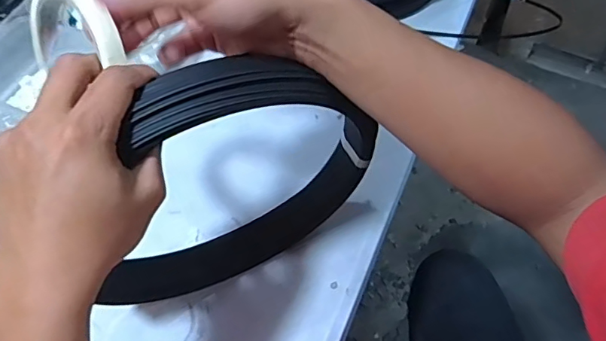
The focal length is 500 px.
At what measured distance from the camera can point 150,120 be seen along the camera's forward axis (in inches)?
12.32

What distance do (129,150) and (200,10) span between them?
0.300 ft

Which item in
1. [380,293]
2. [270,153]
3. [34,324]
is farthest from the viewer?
[380,293]

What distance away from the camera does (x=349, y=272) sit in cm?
52.8

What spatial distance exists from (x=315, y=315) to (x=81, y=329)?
10.14 inches

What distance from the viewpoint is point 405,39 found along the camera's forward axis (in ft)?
1.073

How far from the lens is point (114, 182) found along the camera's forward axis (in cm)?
28.8

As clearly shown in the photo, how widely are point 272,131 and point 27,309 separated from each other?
1.226ft

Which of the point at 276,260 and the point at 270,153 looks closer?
the point at 276,260

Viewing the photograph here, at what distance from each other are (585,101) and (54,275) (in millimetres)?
1580

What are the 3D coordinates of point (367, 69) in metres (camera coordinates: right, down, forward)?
(0.044, -0.068, 0.335)

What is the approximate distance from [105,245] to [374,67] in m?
0.196

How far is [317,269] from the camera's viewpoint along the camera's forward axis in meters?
0.531

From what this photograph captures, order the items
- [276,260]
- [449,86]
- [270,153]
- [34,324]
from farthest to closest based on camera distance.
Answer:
1. [270,153]
2. [276,260]
3. [449,86]
4. [34,324]

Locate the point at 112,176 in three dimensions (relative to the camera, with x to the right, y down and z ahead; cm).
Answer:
(-10.3, 0.3, 28.8)

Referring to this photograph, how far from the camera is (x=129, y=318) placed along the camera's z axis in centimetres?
52.4

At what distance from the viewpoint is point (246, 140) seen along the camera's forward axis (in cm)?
62.0

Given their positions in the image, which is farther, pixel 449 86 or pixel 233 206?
pixel 233 206

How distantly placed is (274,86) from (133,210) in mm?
119

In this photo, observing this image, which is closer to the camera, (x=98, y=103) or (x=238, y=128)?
(x=98, y=103)

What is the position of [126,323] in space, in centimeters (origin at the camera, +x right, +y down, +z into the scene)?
(-17.3, 15.2, 52.1)

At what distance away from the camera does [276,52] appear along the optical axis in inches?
13.40

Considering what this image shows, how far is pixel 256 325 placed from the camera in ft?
1.662
